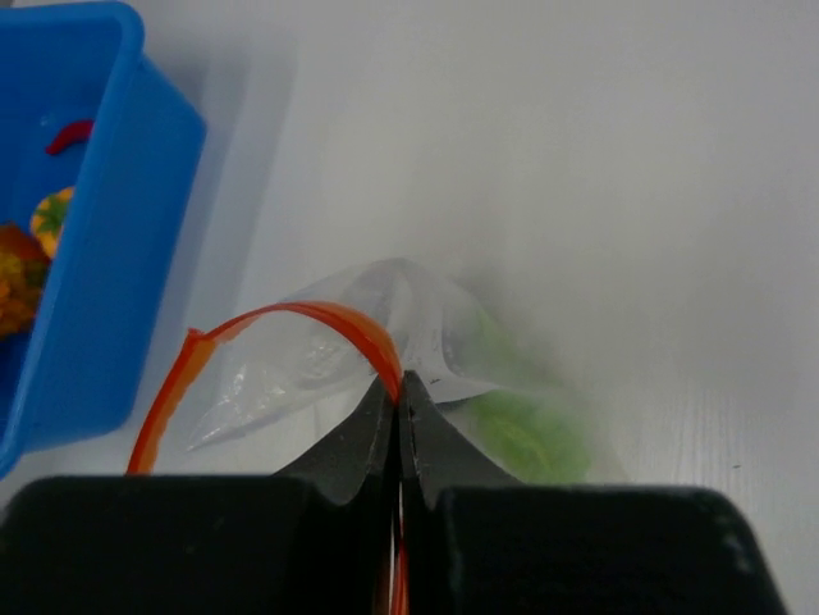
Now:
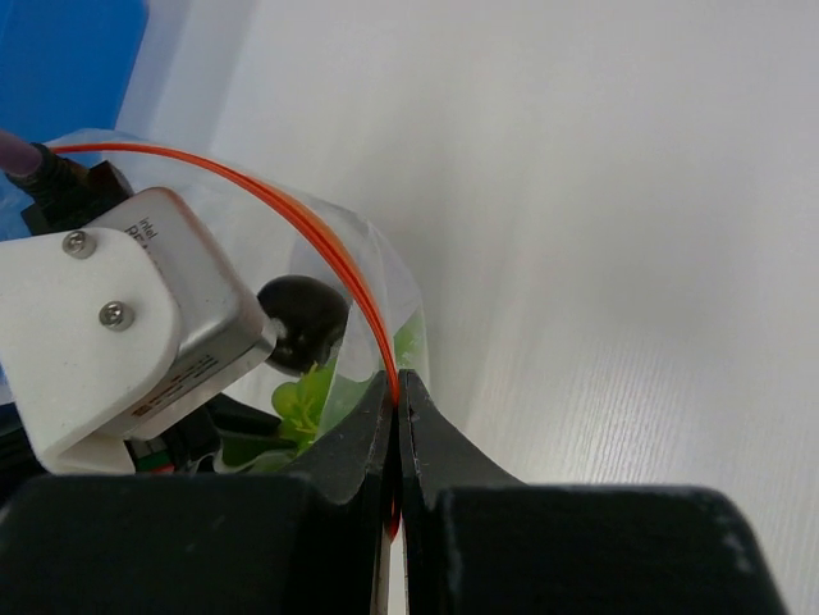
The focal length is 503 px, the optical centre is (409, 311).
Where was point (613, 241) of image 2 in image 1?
[597, 249]
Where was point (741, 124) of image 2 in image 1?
[691, 138]
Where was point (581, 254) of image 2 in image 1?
[571, 263]
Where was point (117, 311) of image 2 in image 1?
moved
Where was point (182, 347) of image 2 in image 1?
moved
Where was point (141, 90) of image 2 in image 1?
[202, 186]
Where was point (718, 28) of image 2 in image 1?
[657, 68]
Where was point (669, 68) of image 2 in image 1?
[622, 104]
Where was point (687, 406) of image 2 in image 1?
[686, 383]
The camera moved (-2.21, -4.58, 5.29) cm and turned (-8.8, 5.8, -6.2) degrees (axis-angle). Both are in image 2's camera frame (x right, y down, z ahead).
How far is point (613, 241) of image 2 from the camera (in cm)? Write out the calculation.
Match in image 1: (597, 249)
Lens distortion: small
Without the rotation = (597, 249) rotated by (8.8, -5.8, 6.2) degrees = (555, 190)
Parallax in x = 555 − 613 = -58 px
Pixels from centre = 555 − 409 = 146 px
Depth = (focal length × move right − pixels from centre × move ahead) ÷ parallax = (503 × (-2.21) − 146 × 5.29) ÷ (-58) = (-1111.63 − 772.34) ÷ (-58) = -1883.97 ÷ (-58) = 32.5 cm
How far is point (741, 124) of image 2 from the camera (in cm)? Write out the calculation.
Match in image 1: (691, 138)
Lens distortion: small
Without the rotation = (691, 138) rotated by (8.8, -5.8, 6.2) degrees = (663, 88)
Parallax in x = 663 − 741 = -78 px
Pixels from centre = 663 − 409 = 254 px
Depth = (focal length × move right − pixels from centre × move ahead) ÷ parallax = (503 × (-2.21) − 254 × 5.29) ÷ (-78) = (-1111.63 − 1343.66) ÷ (-78) = -2455.29 ÷ (-78) = 31.5 cm
